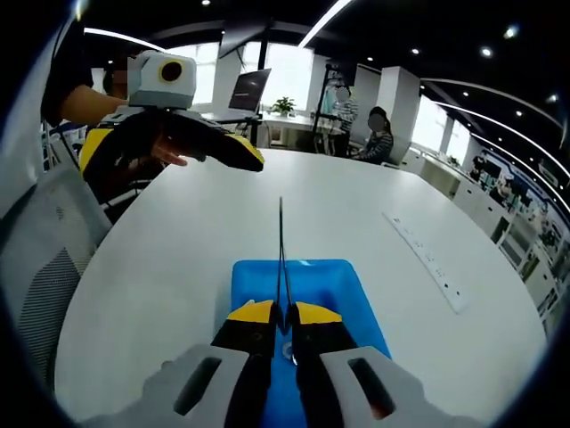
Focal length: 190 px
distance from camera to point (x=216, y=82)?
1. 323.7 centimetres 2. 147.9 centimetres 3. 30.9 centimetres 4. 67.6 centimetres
1
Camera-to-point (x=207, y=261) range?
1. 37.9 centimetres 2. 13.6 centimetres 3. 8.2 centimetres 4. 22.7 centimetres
4
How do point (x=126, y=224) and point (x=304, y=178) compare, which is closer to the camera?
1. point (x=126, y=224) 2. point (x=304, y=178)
1
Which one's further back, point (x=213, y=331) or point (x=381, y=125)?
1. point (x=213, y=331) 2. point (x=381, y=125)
2
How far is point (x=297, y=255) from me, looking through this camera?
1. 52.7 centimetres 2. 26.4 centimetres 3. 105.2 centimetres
2
